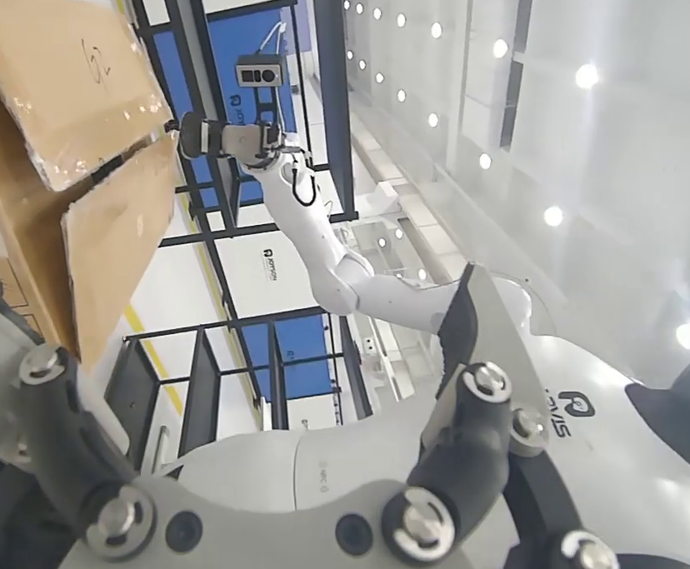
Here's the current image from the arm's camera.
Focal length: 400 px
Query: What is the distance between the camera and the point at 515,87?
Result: I'd say 5025 mm.
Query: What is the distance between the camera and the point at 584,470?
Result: I'd say 426 mm.
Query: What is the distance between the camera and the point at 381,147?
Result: I'd say 6561 mm.
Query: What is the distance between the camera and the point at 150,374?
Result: I'd say 1970 mm.
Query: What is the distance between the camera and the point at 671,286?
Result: I'd say 4445 mm.
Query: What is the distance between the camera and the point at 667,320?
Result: I'd say 4544 mm.
